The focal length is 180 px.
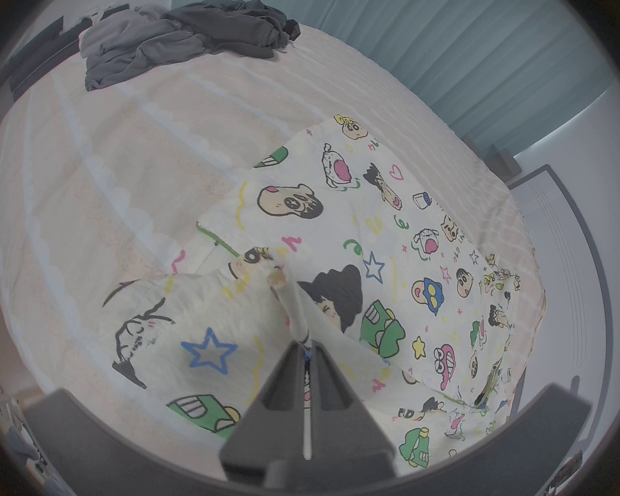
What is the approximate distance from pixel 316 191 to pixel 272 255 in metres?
0.065

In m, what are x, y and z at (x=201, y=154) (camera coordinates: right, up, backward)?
(-0.087, 0.076, -0.119)

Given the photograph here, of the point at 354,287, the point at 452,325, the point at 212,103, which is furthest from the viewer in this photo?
the point at 452,325

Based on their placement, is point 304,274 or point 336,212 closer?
point 304,274

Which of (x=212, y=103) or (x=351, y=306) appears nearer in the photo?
(x=351, y=306)

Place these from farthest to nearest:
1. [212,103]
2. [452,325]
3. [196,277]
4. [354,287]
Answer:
[452,325], [212,103], [354,287], [196,277]

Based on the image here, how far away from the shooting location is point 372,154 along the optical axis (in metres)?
0.199

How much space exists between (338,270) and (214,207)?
9.3 centimetres

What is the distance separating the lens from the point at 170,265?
88 mm

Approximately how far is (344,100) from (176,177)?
0.945 feet

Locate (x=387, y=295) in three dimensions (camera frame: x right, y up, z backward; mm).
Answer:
(67, -41, -143)

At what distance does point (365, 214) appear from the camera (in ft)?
0.511

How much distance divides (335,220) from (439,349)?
0.176 meters

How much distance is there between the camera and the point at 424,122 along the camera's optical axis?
46.0 cm

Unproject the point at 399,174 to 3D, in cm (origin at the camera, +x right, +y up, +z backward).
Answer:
(11.8, 9.7, -21.0)

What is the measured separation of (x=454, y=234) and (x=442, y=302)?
12.0 cm

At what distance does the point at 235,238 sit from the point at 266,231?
0.020m

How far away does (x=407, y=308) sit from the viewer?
0.148 m

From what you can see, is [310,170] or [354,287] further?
[310,170]

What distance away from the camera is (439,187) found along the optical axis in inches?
10.77

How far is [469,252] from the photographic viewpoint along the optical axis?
0.229m

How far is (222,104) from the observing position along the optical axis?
0.472 feet

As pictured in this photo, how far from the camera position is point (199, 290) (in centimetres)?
9.2
